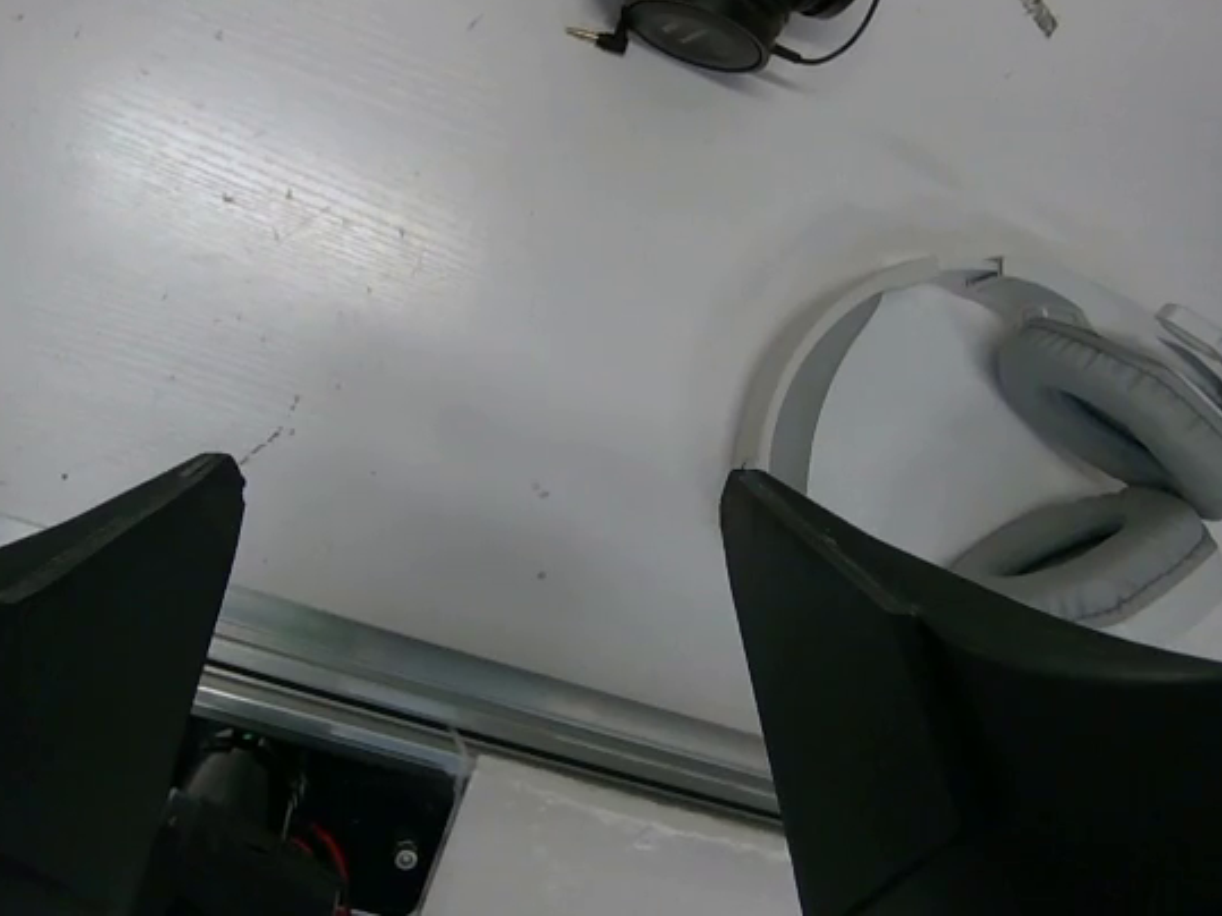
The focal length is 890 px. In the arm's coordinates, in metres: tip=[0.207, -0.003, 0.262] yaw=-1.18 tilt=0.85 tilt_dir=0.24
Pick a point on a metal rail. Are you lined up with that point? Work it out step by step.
Metal rail: pixel (468, 679)
Spot straight below the gripper: (406, 390)
Error right in the picture ≈ 0.030 m
Error up in the picture ≈ -0.137 m
Picture right, in the arm's axes = (cos(yaw), sin(yaw)) = (cos(-1.18), sin(-1.18)) = (0.381, -0.925)
Picture up, in the arm's axes = (-sin(yaw), cos(yaw)) = (0.925, 0.381)
Move = error right * picture right + error up * picture up = 0.030 * (0.381, -0.925) + (-0.137) * (0.925, 0.381) = (-0.115, -0.080) m
New position = tip + move = (0.207, -0.003) + (-0.115, -0.080) = (0.092, -0.083) m
Length of the move = sqrt((-0.115)^2 + (-0.080)^2) = 0.140 m
Lined up (within 0.02 m)? 0.140 >= 0.02, so no
